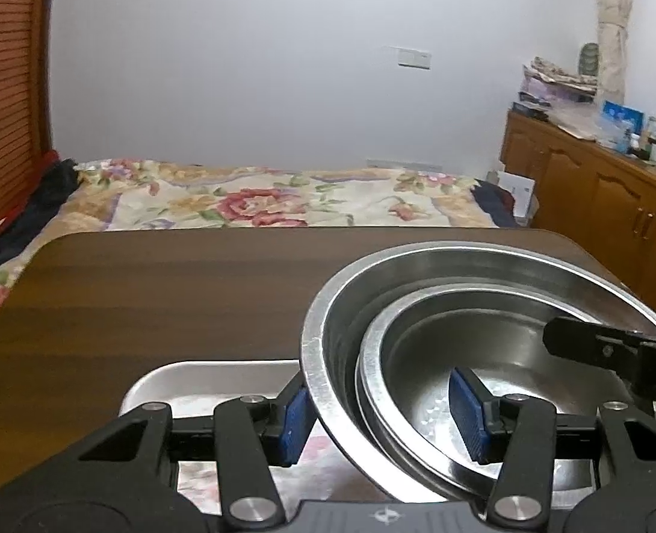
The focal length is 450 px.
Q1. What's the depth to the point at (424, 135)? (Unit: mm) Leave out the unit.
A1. 2313

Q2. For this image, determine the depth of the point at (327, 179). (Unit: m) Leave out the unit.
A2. 1.530

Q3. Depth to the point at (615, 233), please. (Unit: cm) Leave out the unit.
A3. 148.4

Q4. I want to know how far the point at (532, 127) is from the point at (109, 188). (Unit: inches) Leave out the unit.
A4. 76.8

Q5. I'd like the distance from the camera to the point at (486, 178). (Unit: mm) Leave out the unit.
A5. 2269

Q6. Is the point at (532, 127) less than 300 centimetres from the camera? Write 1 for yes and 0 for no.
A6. 1

